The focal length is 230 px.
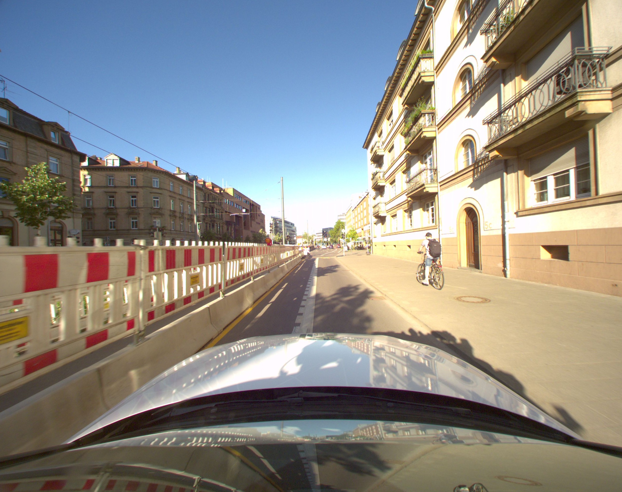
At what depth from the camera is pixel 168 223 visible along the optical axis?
44229 millimetres

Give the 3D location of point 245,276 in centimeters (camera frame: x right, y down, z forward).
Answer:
(-186, 83, 621)

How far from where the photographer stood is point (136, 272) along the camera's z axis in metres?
2.48

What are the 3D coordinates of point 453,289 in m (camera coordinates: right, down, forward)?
(4.16, 1.32, 7.00)

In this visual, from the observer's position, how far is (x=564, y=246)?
6.78 metres

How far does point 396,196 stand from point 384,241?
612 cm

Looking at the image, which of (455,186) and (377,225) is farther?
(377,225)

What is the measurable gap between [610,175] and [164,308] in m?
9.46

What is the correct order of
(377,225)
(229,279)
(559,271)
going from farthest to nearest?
(377,225) → (559,271) → (229,279)

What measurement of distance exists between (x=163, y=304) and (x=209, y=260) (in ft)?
4.42

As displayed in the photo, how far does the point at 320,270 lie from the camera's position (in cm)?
1420

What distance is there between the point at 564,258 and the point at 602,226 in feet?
4.69

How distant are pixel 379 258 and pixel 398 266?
22.7 feet

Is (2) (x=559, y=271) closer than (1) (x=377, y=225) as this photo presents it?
Yes

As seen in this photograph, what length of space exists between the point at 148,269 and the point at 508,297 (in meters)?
7.38

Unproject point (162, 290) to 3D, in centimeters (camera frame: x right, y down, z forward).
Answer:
(-192, 56, 292)

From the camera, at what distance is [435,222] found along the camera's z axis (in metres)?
14.3

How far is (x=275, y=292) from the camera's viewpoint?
767cm

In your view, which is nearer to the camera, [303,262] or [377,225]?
[303,262]

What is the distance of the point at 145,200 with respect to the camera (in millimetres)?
40911

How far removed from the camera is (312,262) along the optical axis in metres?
20.6

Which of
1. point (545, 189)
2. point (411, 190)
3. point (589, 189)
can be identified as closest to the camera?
point (589, 189)

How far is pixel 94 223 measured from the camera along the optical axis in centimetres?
3992
